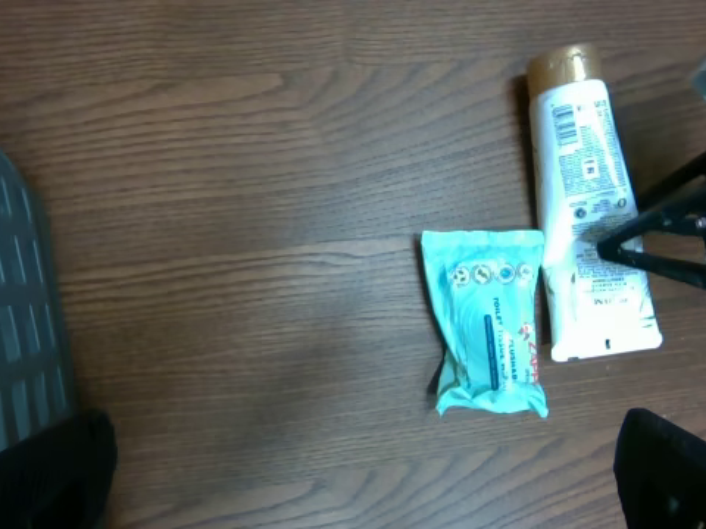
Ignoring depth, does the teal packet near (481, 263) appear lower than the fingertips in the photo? No.
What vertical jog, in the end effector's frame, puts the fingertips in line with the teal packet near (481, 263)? The up/down offset of the teal packet near (481, 263) from the tool axis, in the end effector's frame, is 0.069 metres down.
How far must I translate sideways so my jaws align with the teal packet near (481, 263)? Roughly 0.083 metres to the right for the teal packet.
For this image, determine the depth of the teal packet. That's 0.324 metres.
